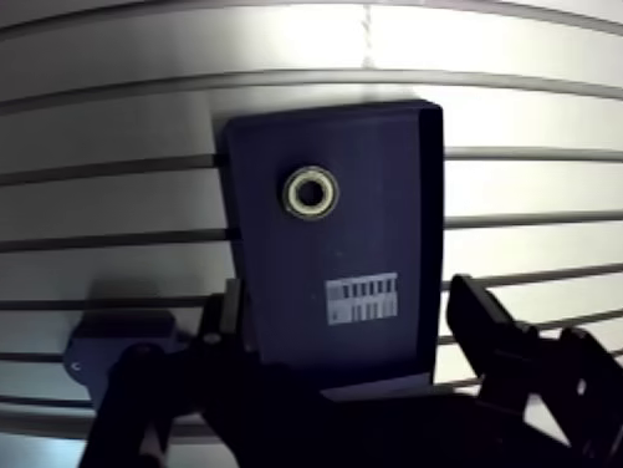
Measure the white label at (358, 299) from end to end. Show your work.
True span ~ 5.0 cm
Edge pixels: (328, 303), (397, 294)
Span in pixels = sqrt((397 - 328)**2 + (303 - 294)**2) = 70 px
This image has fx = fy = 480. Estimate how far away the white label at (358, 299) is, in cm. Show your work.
Depth = focal length * true span / span in pixels = 480 * 5.0 / 70 = 34.3 cm
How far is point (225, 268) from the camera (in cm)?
32.4
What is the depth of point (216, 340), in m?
0.127
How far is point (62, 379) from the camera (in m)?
0.361
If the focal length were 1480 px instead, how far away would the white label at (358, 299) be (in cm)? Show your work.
Depth = focal length * true span / span in pixels = 1480 * 5.0 / 70 = 105.7 cm
